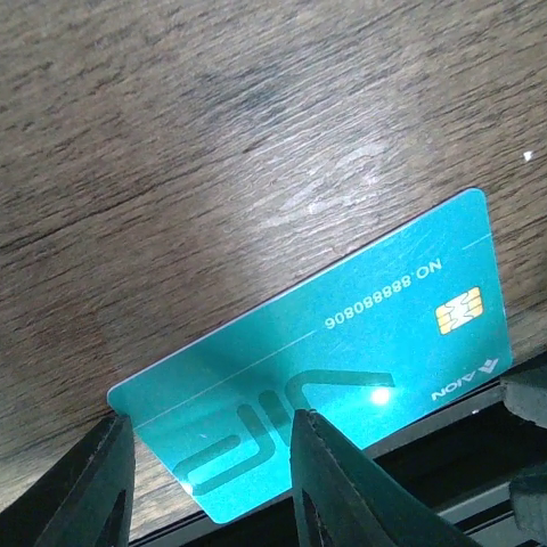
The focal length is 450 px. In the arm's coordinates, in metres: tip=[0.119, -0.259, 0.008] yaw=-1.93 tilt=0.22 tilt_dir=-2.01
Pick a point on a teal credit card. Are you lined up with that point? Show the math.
Teal credit card: at (394, 331)
Where the gripper would land: (209, 424)
Error right in the image ≈ 0.042 m
Error up in the image ≈ 0.018 m
Image right, in the arm's axes = (cos(yaw), sin(yaw)) = (cos(-1.93), sin(-1.93)) = (-0.352, -0.936)
Image up, in the arm's axes = (-sin(yaw), cos(yaw)) = (0.936, -0.352)
Move = error right · image right + error up · image up = 0.042 · (-0.352, -0.936) + 0.018 · (0.936, -0.352) = (0.002, -0.046) m
New position = tip + move = (0.119, -0.259) + (0.002, -0.046) = (0.121, -0.305) m
Distance to move = √(0.002² + (-0.046)²) = 0.046 m
Lined up (within 0.02 m)? 0.046 ≥ 0.02, so no
